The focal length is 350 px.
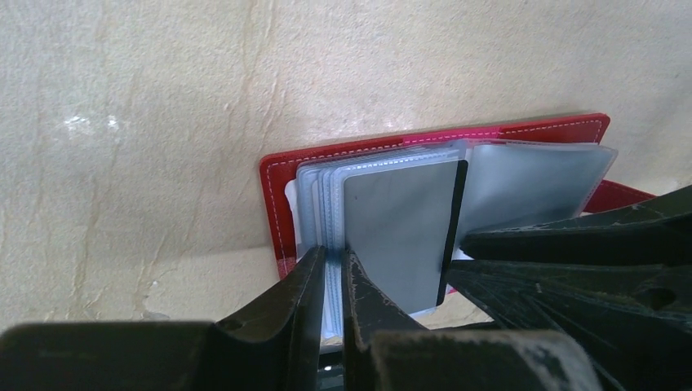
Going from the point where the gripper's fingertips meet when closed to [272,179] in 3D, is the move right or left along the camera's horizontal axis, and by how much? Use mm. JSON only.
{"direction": "left", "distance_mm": 23}

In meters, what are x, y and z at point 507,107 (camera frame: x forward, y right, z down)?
(0.152, 0.068, -0.040)

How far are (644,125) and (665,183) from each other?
0.061 m

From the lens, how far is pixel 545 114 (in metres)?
0.161

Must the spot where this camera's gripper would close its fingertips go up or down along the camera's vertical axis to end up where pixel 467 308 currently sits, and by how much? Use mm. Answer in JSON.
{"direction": "down", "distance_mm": 47}

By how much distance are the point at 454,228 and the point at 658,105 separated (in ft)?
0.415

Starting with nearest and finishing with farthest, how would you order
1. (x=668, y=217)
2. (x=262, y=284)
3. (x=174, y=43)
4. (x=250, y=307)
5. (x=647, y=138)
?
(x=250, y=307)
(x=174, y=43)
(x=668, y=217)
(x=262, y=284)
(x=647, y=138)

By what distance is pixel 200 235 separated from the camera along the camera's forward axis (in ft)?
0.463

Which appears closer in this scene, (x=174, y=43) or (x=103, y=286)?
(x=174, y=43)

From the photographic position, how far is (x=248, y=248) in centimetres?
15.1

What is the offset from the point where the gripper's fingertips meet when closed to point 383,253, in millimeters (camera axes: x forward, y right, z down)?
(11, 23, 1)

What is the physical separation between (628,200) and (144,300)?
0.772ft

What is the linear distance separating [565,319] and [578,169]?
0.075 meters

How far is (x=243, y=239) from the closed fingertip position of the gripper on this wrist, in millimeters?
38

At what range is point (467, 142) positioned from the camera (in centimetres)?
15.0

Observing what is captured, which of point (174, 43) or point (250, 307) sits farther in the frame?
point (174, 43)

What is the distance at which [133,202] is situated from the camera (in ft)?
0.415

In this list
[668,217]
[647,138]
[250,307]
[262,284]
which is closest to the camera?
[250,307]

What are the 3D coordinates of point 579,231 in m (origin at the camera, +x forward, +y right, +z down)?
(0.145, 0.095, 0.014)

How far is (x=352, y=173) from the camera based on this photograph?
134 millimetres

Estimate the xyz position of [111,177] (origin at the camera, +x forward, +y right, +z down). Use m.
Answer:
(0.120, -0.083, -0.007)

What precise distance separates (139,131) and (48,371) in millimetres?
103

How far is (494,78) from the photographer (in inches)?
5.63

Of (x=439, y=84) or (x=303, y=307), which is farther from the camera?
(x=439, y=84)

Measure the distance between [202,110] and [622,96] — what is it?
190 mm

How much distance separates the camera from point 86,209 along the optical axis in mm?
123

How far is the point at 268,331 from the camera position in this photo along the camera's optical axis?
6.7 centimetres
